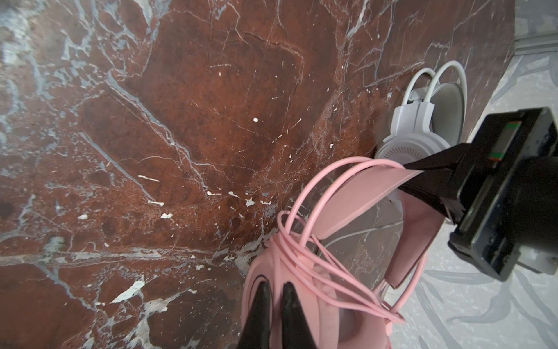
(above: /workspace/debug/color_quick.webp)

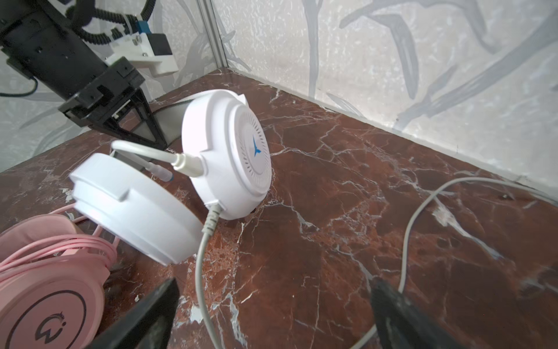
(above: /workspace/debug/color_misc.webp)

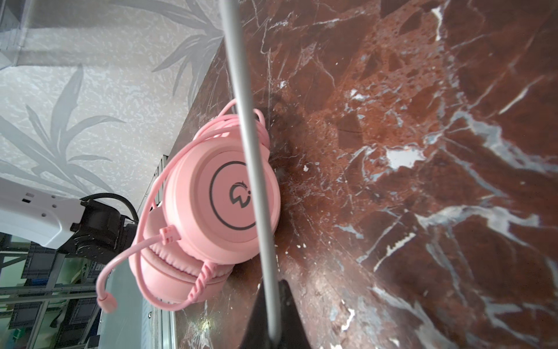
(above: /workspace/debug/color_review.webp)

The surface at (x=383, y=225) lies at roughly 4.9 inches from the camera.
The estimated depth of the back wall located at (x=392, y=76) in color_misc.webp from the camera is 12.8 inches.
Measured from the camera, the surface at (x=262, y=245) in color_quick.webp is 9.7 inches away.
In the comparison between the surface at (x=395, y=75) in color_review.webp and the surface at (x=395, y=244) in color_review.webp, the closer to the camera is the surface at (x=395, y=244) in color_review.webp.
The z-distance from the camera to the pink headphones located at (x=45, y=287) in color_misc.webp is 6.5 inches.
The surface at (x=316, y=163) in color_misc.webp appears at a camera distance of 12.4 inches.
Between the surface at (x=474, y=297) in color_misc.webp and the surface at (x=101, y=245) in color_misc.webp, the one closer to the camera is the surface at (x=474, y=297) in color_misc.webp.
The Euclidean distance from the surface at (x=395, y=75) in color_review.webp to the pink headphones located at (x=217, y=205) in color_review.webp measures 6.3 inches.
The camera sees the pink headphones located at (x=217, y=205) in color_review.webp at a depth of 5.7 inches.
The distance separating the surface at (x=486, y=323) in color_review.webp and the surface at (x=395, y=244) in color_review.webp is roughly 1.7 inches.
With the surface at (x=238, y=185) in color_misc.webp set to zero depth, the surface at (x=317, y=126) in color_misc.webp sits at 8.7 inches.
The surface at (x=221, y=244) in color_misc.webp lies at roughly 9.8 inches from the camera.
